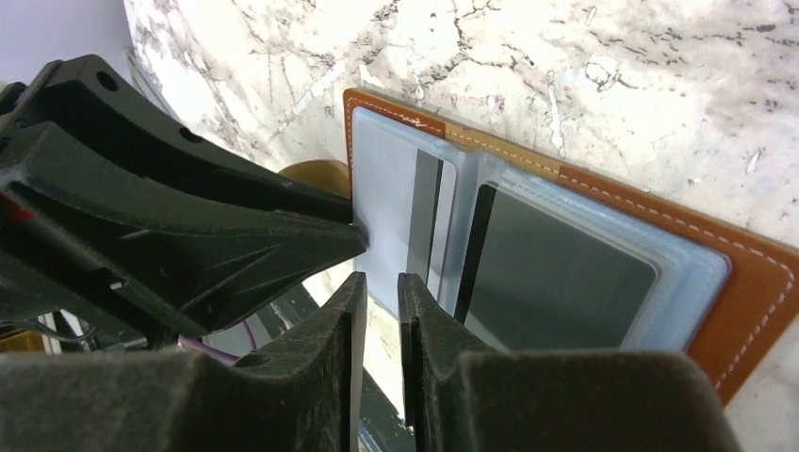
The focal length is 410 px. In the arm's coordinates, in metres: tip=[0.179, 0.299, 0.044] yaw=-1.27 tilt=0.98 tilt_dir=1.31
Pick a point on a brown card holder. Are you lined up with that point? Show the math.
Brown card holder: pixel (756, 306)
Spot straight below the gripper: (429, 260)
Gap right in the picture ≈ 0.096 m
Gap up in the picture ≈ 0.027 m (as if seen from straight overhead; perspective puts the point's pixel below the landing spot)
Picture right, in the arm's axes = (cos(yaw), sin(yaw)) = (cos(-1.27), sin(-1.27)) = (0.296, -0.955)
Picture up, in the arm's axes = (-sin(yaw), cos(yaw)) = (0.955, 0.296)
Move = gap right × picture right + gap up × picture up = 0.096 × (0.296, -0.955) + 0.027 × (0.955, 0.296) = (0.054, -0.084) m
New position = tip + move = (0.179, 0.299) + (0.054, -0.084) = (0.233, 0.215) m
Distance to move = √(0.054² + (-0.084)²) = 0.100 m
Lined up (within 0.02 m)? 0.100 ≥ 0.02, so no
